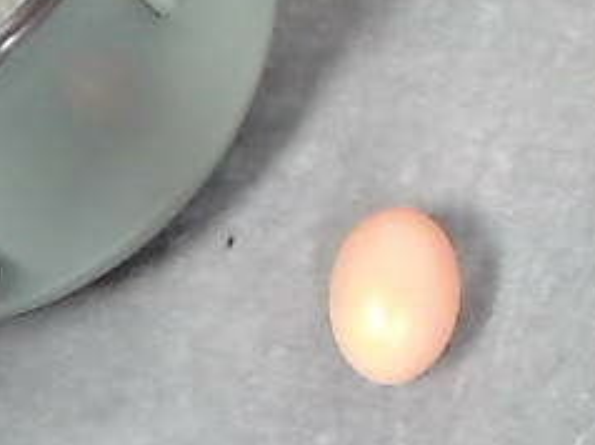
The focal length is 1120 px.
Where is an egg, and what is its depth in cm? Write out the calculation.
Location: (393, 293)
Edges: (396, 208), (396, 383)
Size in the image = 383 − 208 = 175 px
Actual size ≈ 5.6 cm
Distance from the camera = focal length × actual size / size in the image = 1120 × 5.6 / 175 = 35.8 cm
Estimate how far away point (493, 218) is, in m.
0.39
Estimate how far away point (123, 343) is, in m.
0.41
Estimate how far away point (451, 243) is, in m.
0.37
